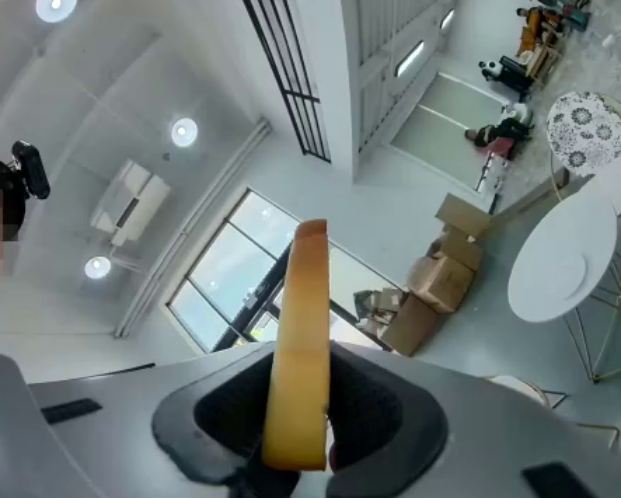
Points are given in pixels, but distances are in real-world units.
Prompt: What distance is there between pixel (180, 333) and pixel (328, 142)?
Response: approx 4.78 m

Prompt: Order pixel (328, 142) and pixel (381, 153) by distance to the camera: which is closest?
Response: It's pixel (328, 142).

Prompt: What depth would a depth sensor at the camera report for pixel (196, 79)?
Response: Approximately 3.24 m.

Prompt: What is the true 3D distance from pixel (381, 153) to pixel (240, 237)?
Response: Around 3.53 m.

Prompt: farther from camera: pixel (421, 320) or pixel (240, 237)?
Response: Pixel (240, 237) is further.

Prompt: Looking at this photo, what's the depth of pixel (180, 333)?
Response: Its depth is about 3.95 m.

